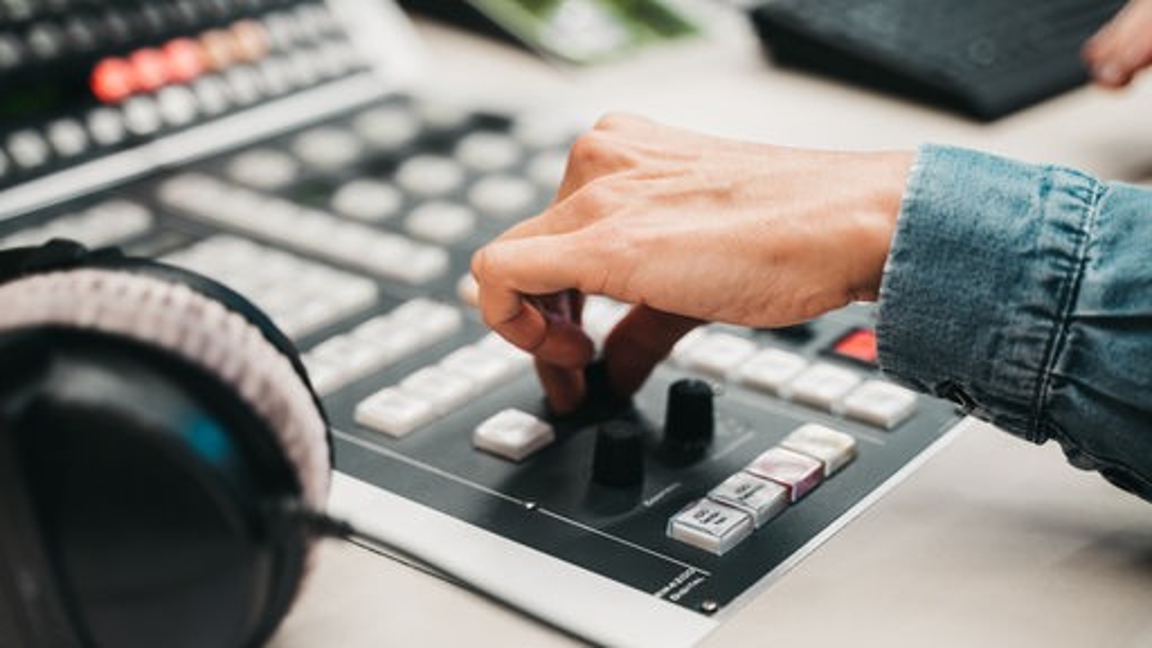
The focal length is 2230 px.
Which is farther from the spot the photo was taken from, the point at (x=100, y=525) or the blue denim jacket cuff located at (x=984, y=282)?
The blue denim jacket cuff located at (x=984, y=282)
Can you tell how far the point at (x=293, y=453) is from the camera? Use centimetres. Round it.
63 centimetres
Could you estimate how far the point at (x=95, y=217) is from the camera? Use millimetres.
964 millimetres
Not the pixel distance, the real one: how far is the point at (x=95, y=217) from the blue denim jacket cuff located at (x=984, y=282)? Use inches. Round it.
17 inches
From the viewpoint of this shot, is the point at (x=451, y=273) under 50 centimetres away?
No
